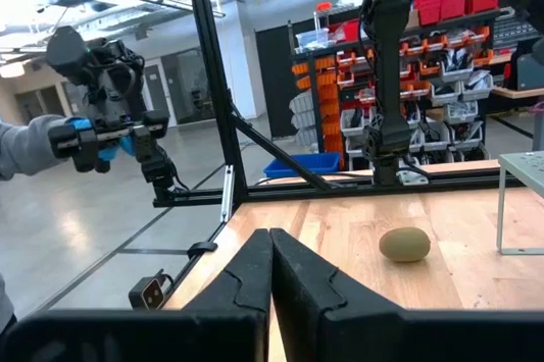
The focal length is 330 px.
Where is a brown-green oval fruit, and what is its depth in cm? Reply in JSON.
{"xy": [404, 243], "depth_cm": 49.6}
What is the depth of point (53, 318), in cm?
3.4
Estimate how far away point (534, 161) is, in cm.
40.1
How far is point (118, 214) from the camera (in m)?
3.566
